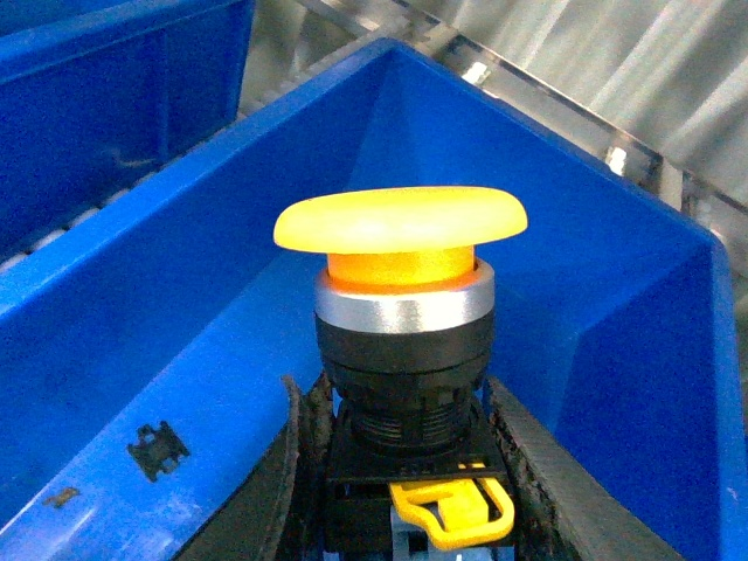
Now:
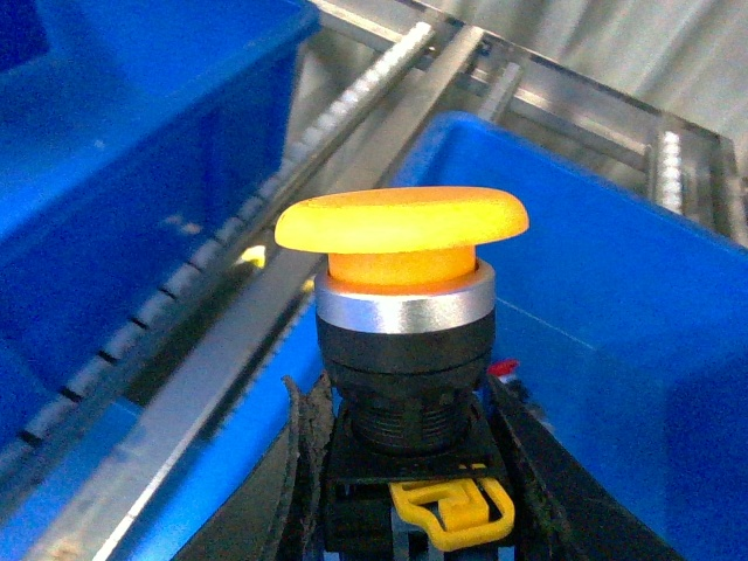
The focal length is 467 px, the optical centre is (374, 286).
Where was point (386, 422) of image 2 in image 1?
on the gripper
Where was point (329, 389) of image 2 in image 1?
on the gripper
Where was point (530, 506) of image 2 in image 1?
on the gripper
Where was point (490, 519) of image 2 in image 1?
on the gripper
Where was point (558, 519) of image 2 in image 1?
on the gripper
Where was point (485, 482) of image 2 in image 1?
on the gripper
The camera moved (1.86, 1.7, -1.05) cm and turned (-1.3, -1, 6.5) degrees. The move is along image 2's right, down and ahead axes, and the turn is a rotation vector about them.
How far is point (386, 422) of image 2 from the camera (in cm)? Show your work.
In image 1: it moves with the camera, so can't triangulate
Depth by eye ≈ 7.4 cm
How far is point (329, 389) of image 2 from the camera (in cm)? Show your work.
In image 1: it moves with the camera, so can't triangulate
Depth by eye ≈ 9.1 cm
